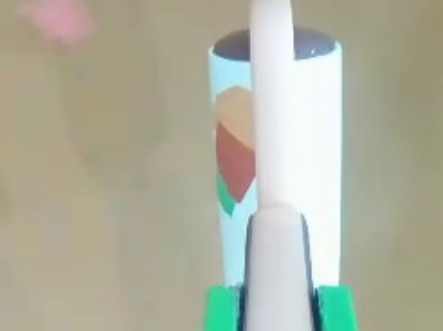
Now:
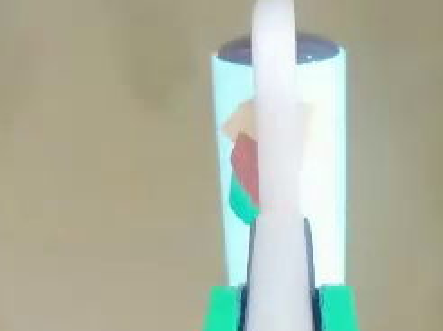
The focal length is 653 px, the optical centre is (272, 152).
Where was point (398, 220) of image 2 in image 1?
[356, 152]
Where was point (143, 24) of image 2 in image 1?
out of view
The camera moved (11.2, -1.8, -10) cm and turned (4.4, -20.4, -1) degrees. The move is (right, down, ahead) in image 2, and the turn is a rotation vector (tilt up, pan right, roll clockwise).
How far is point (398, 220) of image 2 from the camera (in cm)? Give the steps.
In image 1: (356, 152)
Lens distortion: small
Without the rotation = (356, 152) rotated by (-4.4, 20.4, 1) degrees = (616, 210)
Parallax in x = 616 - 398 = 218 px
Pixels from centre = 616 - 272 = 344 px
Depth = (focal length * move right - pixels from centre * move ahead) / parallax = (653 * 11.2 - 344 * (-10)) / 218 = (7313.6 - (-3440)) / 218 = 10753.6 / 218 = 49.3 cm
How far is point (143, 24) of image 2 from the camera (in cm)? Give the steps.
In image 1: out of view, so can't triangulate
Estimated depth ≈ 41.2 cm
